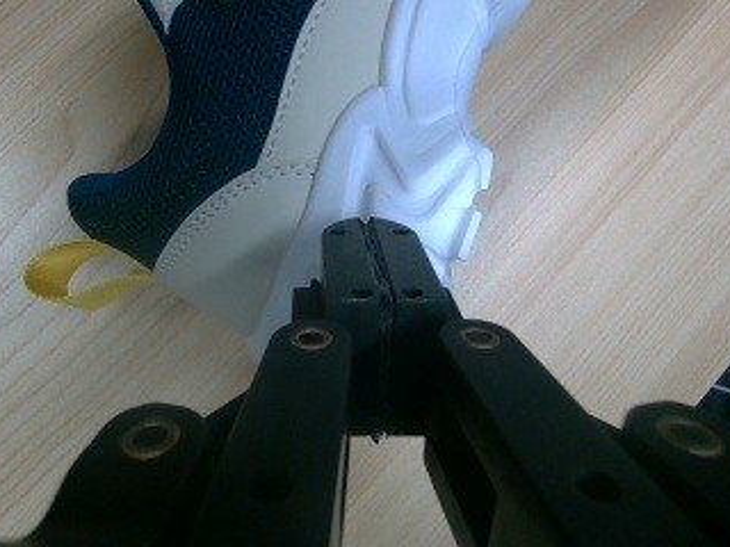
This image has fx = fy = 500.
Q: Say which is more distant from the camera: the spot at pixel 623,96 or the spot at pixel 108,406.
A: the spot at pixel 623,96
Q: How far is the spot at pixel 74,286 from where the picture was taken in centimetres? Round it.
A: 17 cm
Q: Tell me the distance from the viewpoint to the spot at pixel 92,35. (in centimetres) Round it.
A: 17 cm
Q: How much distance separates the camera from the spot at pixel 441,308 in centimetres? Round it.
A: 9 cm
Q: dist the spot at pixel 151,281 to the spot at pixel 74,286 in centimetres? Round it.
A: 3 cm
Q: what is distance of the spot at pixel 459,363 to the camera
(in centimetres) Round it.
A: 7 cm
